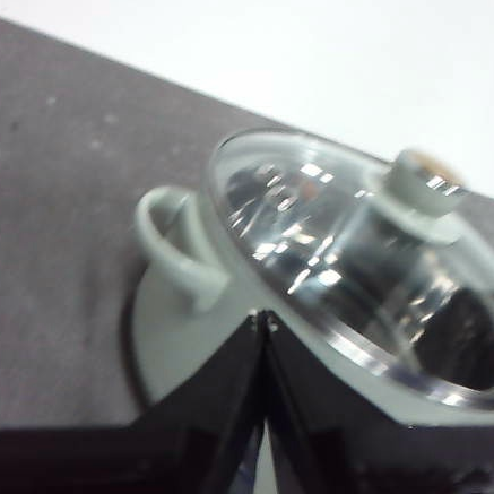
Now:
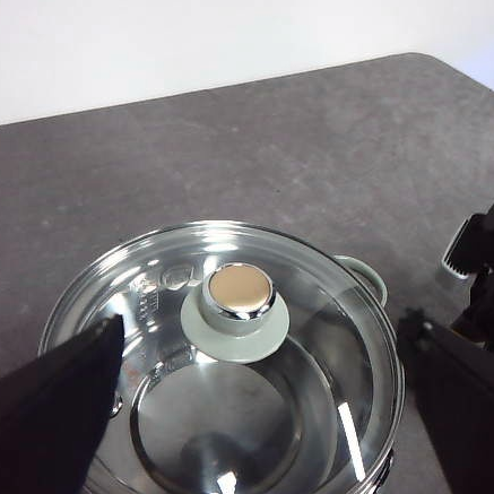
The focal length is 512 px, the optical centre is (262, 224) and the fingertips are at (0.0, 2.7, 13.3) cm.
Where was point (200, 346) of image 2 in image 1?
[378, 197]
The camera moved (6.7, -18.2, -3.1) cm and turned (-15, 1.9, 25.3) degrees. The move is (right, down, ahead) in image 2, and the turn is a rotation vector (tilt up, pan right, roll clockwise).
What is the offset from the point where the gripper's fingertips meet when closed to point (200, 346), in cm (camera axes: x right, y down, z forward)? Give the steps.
In image 1: (378, 197)
Lens distortion: small
With the camera's turn undone = (378, 197) rotated by (15, -1.9, -25.3) degrees = (313, 15)
Shift in y = 15 − 346 = -331 px
Pixels from centre = 15 − 224 = -209 px
Depth = (focal length × move down − pixels from centre × move ahead) ÷ shift = (512 × (-18.2) − (-209) × (-3.1)) ÷ (-331) = (-9318.4 − 647.9) ÷ (-331) = -9966.3 ÷ (-331) = 30.1 cm
Right of the camera = (x − centre x) × depth ÷ focal length = (200 − 262) × 30.1 ÷ 512 = -3.6 cm
Down from the camera = (y − centre y) × depth ÷ focal length = (346 − 224) × 30.1 ÷ 512 = 7.2 cm
Offset = (right, down, depth) − fingertips = (-3.6, 7.2, 30.1) − (0.0, 2.7, 13.3) = (-3.6, 4.5, 16.8) cm
Between the fingers? no
